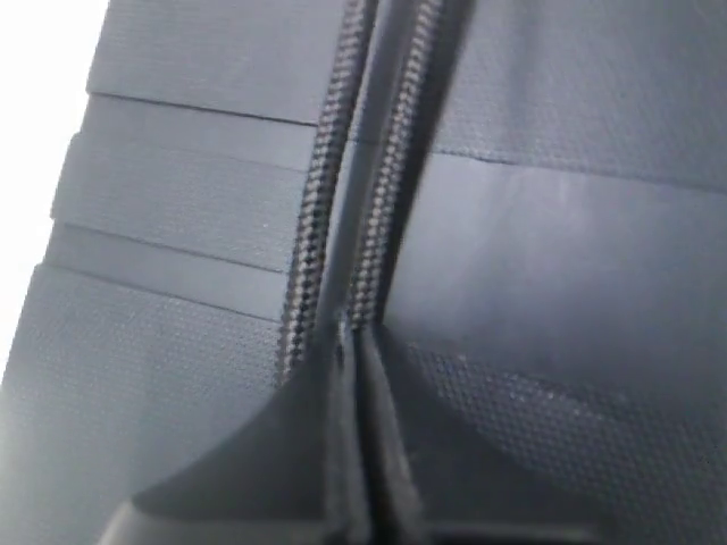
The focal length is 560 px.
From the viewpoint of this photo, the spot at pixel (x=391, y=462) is 67 millimeters away.
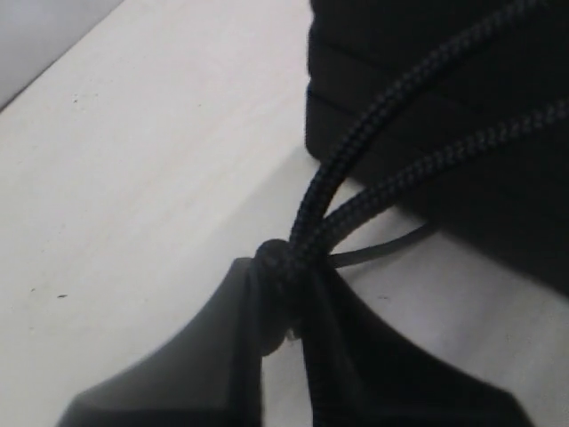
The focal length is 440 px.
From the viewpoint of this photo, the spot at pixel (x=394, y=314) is 247 millimeters away.
